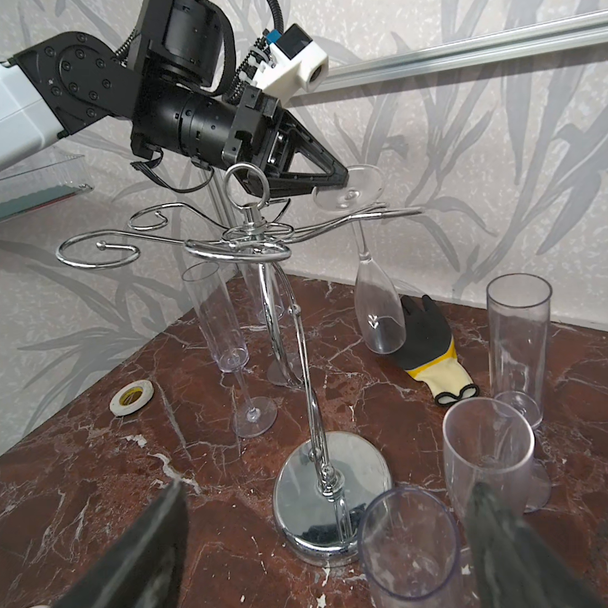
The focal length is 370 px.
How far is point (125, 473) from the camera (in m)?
0.541
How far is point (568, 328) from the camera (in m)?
0.581
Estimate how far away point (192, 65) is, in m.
0.337
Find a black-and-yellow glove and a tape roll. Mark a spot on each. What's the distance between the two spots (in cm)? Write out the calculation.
Black-and-yellow glove: at (426, 357), depth ≈ 56.7 cm
Tape roll: at (132, 398), depth ≈ 66.9 cm
Offset across the image ≈ 50.7 cm
Depth offset = 66.9 - 56.7 = 10.2 cm
Distance = √(offset across the image² + depth offset²) = √(50.7² + 10.2²) = 51.7 cm
